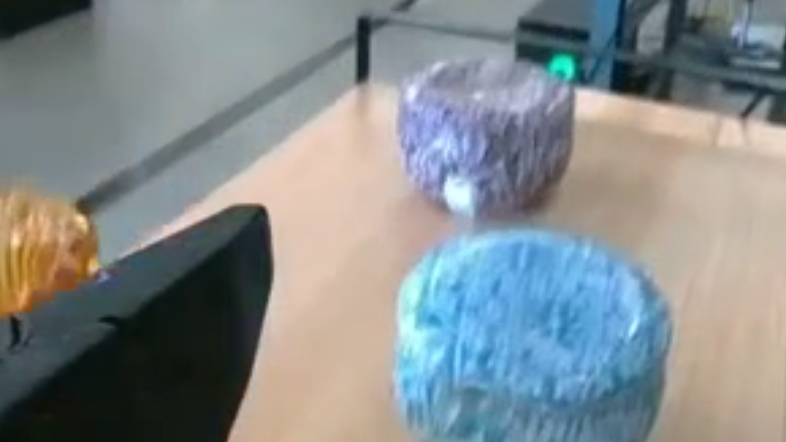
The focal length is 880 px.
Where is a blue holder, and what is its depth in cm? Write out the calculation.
Pixel: (532, 356)
Opposite edges: (393, 346), (661, 382)
Size in the image = sqrt((661 - 393)^2 + (382 - 346)^2) = 270 px
True size ≈ 5.9 cm
Distance = focal length * true size / size in the image = 880 * 5.9 / 270 = 19.2 cm
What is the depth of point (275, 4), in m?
3.696
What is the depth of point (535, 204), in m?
0.314
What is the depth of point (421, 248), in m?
0.290
